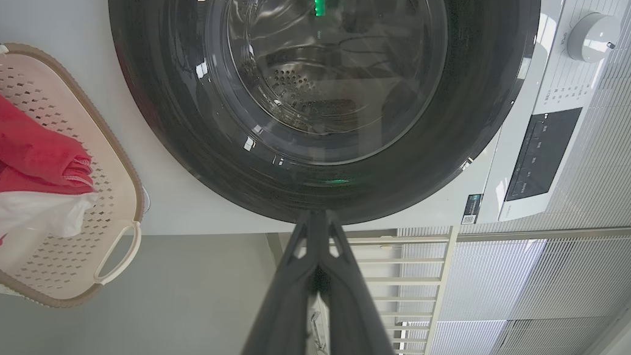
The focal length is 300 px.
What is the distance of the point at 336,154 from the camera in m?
0.43

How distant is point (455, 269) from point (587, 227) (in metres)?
0.59

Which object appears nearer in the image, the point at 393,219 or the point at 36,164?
the point at 36,164

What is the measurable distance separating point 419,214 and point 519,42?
286 millimetres

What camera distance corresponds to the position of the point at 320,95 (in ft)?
1.34

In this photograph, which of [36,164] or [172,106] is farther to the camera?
[172,106]

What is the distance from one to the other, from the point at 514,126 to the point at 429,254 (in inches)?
44.50

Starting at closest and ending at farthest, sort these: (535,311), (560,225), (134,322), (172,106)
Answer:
(172,106), (134,322), (560,225), (535,311)

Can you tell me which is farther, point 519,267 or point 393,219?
point 519,267

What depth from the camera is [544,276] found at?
1.43 metres

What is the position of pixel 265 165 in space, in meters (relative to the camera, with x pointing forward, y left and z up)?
(0.431, 0.072, 0.017)

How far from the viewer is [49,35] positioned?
0.36 metres

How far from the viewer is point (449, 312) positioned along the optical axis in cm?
165.1

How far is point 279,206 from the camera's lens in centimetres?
44.5

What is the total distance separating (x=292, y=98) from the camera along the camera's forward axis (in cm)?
41.4

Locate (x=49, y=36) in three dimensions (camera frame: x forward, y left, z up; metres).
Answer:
(0.359, 0.336, 0.178)

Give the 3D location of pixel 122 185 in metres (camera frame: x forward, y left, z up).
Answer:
(0.462, 0.300, -0.013)

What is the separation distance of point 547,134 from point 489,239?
3.519 ft

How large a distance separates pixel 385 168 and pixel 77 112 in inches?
16.55

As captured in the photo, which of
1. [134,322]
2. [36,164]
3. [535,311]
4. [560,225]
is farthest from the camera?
[535,311]

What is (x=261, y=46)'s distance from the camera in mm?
387

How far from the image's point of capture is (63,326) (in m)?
0.47

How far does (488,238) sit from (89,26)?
1507 millimetres
